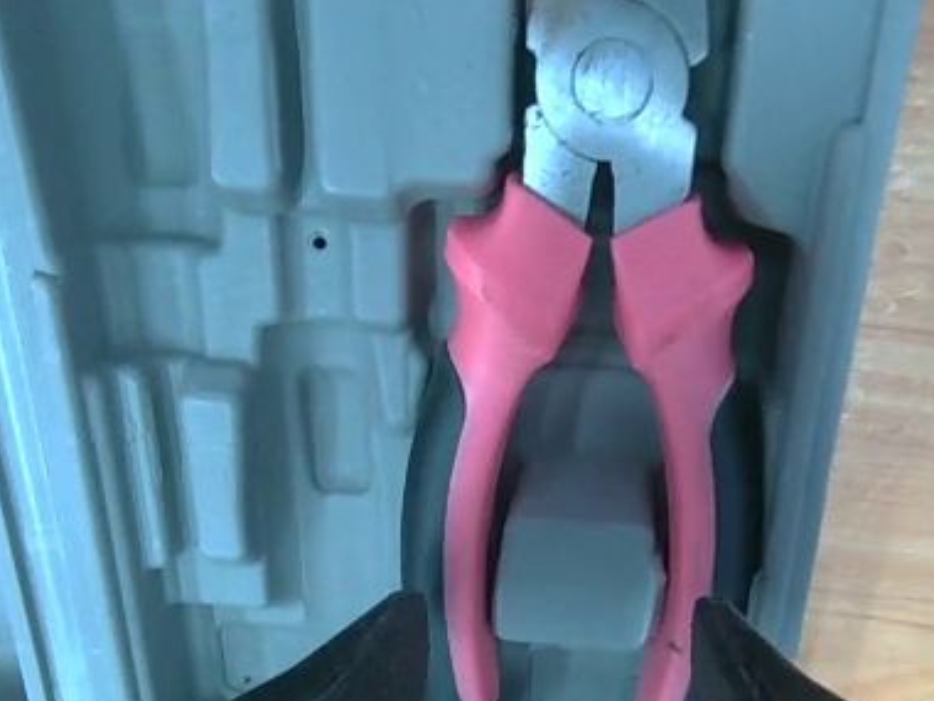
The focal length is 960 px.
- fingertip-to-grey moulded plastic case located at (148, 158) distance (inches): 3.6
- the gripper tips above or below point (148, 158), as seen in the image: below
